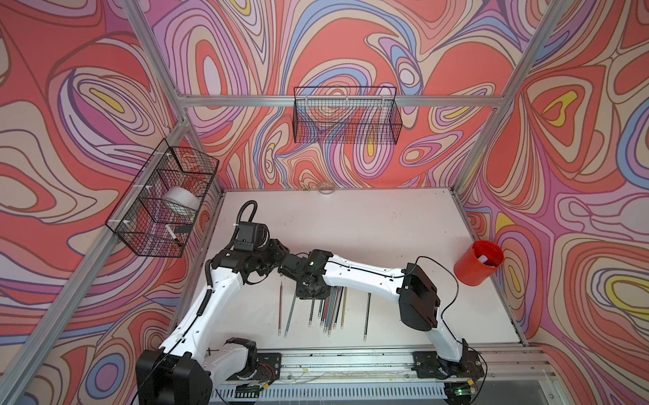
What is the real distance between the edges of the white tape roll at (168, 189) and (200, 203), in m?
0.11
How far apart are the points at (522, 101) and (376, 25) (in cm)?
56.0
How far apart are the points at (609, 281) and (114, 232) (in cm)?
119.8
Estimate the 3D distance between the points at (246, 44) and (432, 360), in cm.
115.0
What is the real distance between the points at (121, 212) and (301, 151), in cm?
68.0
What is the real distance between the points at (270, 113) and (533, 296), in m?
1.12
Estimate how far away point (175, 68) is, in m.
0.83
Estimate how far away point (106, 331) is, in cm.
62.5
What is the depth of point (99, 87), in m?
0.61
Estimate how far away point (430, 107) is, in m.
0.96
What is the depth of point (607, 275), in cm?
59.1
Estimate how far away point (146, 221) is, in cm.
72.5
